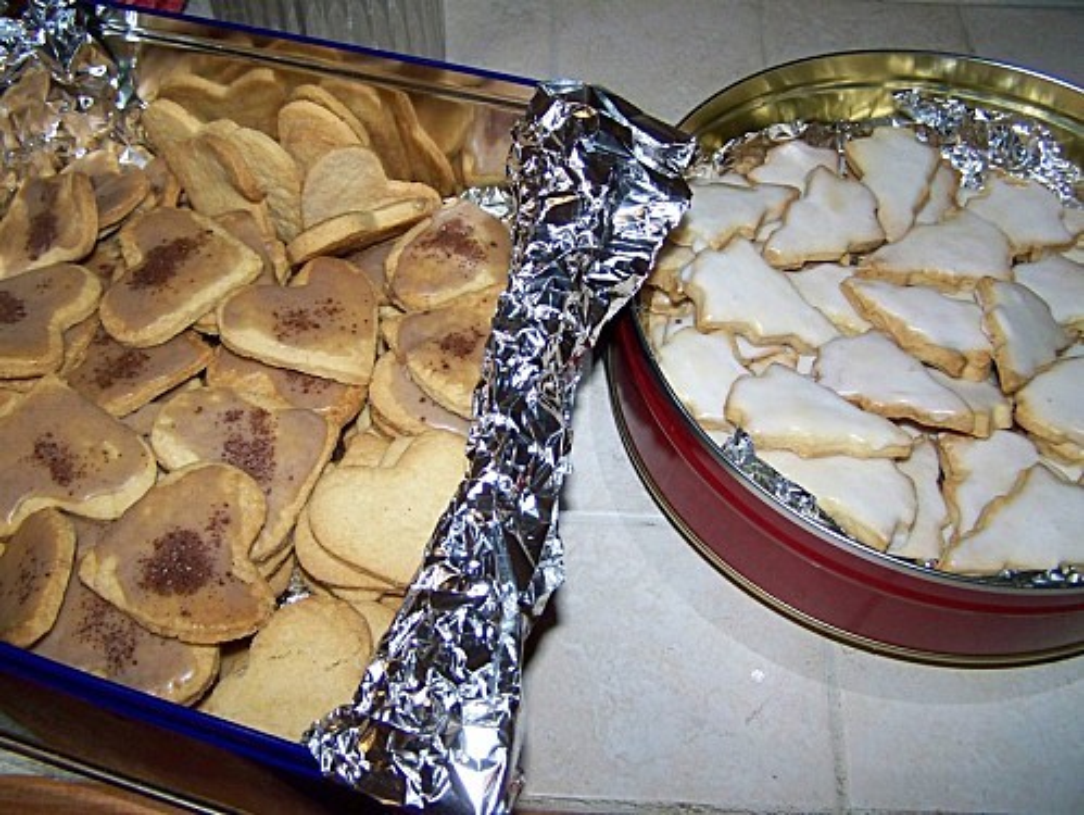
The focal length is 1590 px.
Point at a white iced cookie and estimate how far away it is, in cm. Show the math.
Position in the image: (809, 418)
Opposite edges: (728, 396), (909, 448)
Size in the image = √((909 − 728)² + (448 − 396)²) = 188 px
True size ≈ 6.4 cm
Distance from the camera = focal length × true size / size in the image = 1590 × 6.4 / 188 = 54.1 cm
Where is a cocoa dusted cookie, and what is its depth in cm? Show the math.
Position in the image: (187, 557)
Opposite edges: (127, 611), (261, 490)
Size in the image = √((261 − 127)² + (611 − 490)²) = 181 px
True size ≈ 5.7 cm
Distance from the camera = focal length × true size / size in the image = 1590 × 5.7 / 181 = 50.1 cm
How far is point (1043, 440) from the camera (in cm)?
55.9
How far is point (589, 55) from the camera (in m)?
0.720
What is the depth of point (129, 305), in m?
0.549
